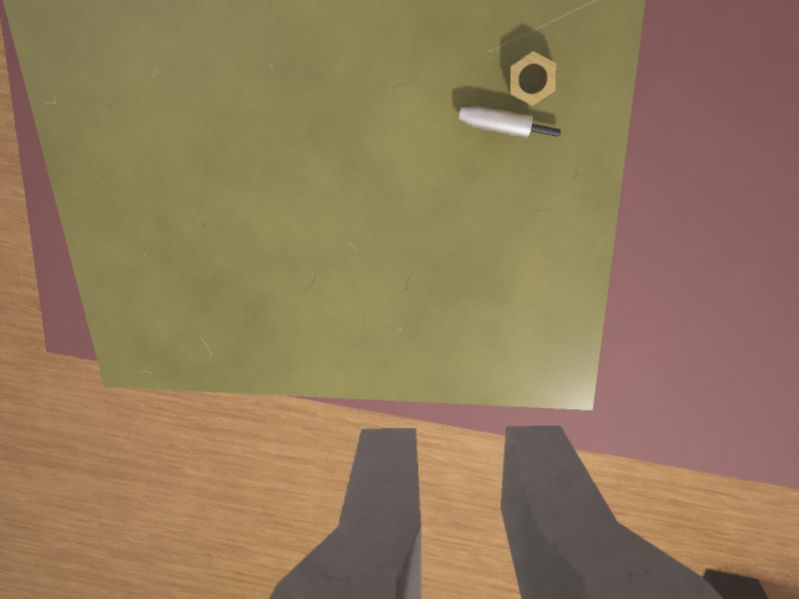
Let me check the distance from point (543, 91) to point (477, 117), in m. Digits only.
0.03
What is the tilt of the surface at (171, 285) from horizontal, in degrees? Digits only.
0
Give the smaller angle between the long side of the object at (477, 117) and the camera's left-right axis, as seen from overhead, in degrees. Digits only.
10
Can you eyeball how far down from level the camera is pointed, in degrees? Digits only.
66
